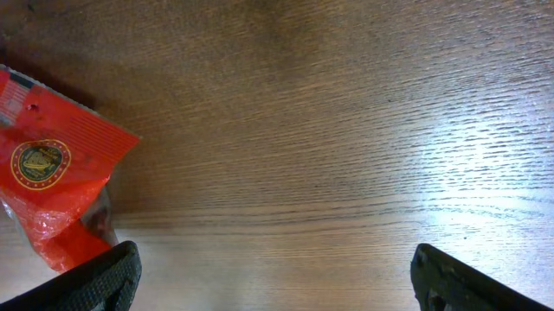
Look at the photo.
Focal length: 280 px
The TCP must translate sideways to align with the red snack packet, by 119 mm to the left.
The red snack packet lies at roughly 157 mm from the camera.
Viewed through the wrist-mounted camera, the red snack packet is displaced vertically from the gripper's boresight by 10 mm up.
